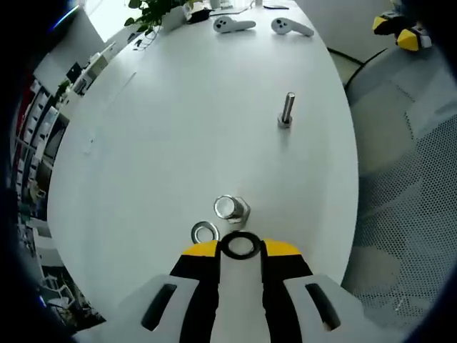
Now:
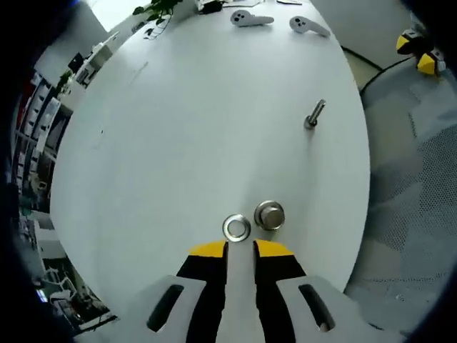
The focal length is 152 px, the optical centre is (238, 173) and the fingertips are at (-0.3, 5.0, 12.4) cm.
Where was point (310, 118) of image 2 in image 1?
[282, 116]
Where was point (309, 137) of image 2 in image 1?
[285, 136]
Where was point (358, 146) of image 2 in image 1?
[343, 142]
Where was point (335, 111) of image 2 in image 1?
[316, 107]
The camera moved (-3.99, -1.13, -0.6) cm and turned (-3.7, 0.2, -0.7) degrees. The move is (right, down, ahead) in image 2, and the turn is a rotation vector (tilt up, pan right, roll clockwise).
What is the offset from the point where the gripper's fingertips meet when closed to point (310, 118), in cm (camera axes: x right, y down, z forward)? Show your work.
Match in image 1: (282, 116)
Lens distortion: too large to triangulate
Estimated depth ≈ 18.8 cm
Right of the camera ≈ 10.3 cm
Down from the camera ≈ -7.8 cm
Offset = (right, down, depth) − fingertips = (10.3, -7.8, 18.8) − (-0.3, 5.0, 12.4) = (10.6, -12.8, 6.4) cm
Between the fingers? no
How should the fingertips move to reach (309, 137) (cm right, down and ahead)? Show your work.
Match in image 1: (285, 136)
Lens distortion: too large to triangulate
Estimated depth ≈ 20.4 cm
Right of the camera ≈ 10.7 cm
Down from the camera ≈ -5.4 cm
Offset = (right, down, depth) − fingertips = (10.7, -5.4, 20.4) − (-0.3, 5.0, 12.4) = (11.0, -10.4, 8.0) cm
Between the fingers? no
